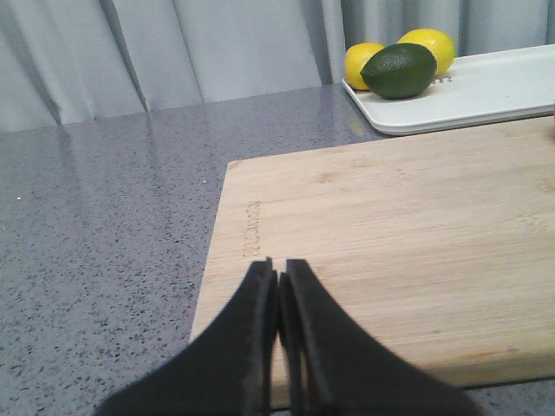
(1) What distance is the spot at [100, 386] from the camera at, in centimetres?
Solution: It's 19.5 centimetres away.
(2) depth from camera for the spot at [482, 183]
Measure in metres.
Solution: Around 0.277 metres.
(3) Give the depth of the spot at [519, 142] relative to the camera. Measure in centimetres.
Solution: I'd say 32.7 centimetres.
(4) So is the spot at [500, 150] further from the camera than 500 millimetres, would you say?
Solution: no
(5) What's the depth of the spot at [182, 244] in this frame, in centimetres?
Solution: I'd say 29.2 centimetres.
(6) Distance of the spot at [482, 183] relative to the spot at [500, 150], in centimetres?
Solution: They're about 5.8 centimetres apart.
